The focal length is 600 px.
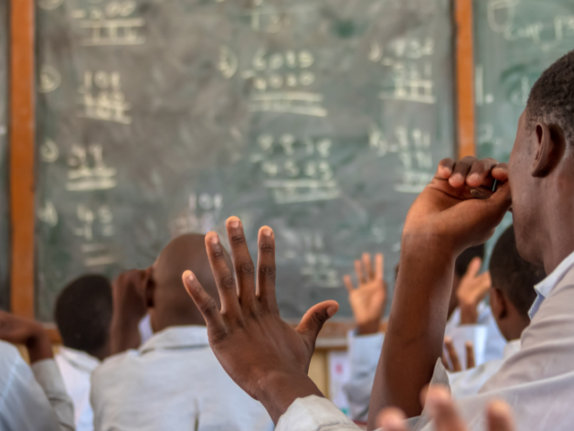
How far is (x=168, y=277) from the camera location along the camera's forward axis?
1.65 meters

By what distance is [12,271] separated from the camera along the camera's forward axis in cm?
306

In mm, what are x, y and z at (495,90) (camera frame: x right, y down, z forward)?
(1054, -633, 3082)

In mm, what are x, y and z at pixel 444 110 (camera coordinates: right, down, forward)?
(796, -531, 3076)

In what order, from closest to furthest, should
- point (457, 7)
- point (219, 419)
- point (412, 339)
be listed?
1. point (412, 339)
2. point (219, 419)
3. point (457, 7)

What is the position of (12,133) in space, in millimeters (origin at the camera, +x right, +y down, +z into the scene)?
(-1432, -429, 3097)

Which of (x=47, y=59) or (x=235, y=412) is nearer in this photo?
(x=235, y=412)

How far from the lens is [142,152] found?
10.2ft

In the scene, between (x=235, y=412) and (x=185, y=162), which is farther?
(x=185, y=162)

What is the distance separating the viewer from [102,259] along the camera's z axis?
3.07 meters

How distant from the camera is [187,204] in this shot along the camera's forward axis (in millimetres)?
3076

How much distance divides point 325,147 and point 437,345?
2119 mm

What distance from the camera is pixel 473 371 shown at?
159cm

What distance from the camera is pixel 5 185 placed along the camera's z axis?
3096 mm

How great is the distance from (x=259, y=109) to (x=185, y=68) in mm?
448

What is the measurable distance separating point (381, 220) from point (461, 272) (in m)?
0.56

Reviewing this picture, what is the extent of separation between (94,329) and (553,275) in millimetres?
2090

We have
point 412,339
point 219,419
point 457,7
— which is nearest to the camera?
point 412,339

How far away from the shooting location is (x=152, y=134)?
311 centimetres

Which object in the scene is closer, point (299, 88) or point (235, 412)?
point (235, 412)

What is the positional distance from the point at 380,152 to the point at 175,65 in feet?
3.80

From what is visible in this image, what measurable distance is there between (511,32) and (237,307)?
109 inches

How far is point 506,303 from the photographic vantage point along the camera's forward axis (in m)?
1.78
